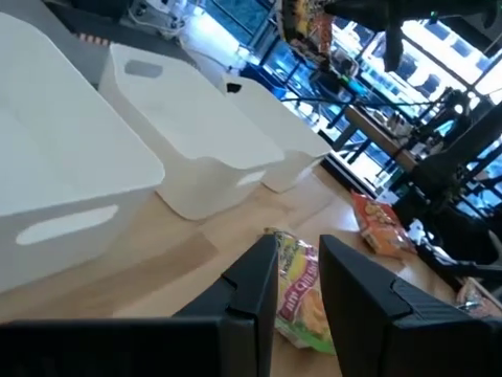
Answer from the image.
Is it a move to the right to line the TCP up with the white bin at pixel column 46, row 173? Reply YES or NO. NO
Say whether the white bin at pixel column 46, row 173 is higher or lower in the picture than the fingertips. In the picture, the white bin at pixel column 46, row 173 appears higher than the fingertips.
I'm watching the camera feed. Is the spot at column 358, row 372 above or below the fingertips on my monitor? In the shot, the spot at column 358, row 372 is below the fingertips.
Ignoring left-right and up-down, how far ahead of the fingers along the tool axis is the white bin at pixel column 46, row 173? 0.165 meters along the approach axis.
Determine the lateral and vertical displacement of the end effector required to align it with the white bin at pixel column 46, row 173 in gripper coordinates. Move the gripper 0.190 meters to the left and 0.024 meters down.
